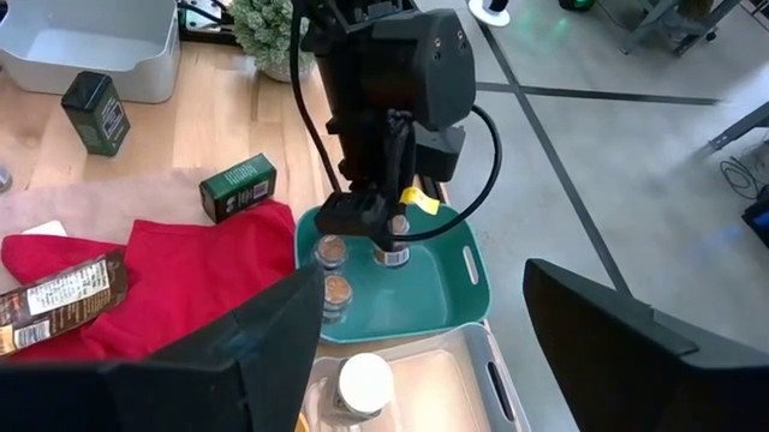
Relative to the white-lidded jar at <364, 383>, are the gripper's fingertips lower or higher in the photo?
higher
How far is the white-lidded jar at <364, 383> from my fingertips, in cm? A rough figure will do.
24
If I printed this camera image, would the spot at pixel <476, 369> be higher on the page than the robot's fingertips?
no
